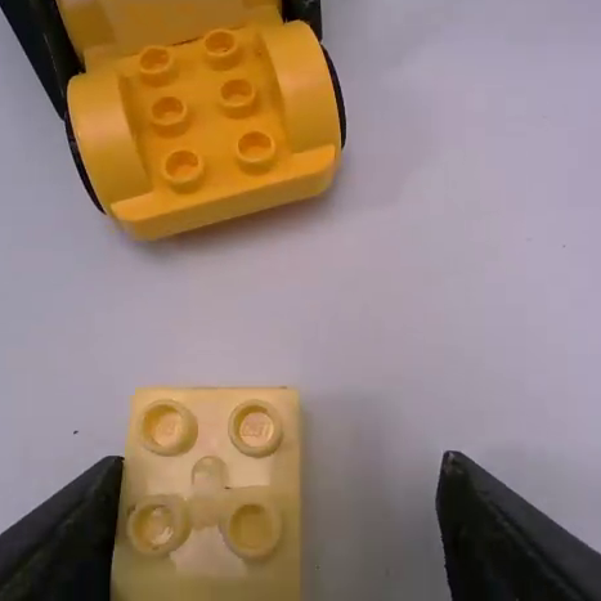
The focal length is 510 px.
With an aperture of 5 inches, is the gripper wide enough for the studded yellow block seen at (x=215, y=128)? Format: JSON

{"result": true}

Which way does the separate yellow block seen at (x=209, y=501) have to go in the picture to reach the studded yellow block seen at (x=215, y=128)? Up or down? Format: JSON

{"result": "up"}

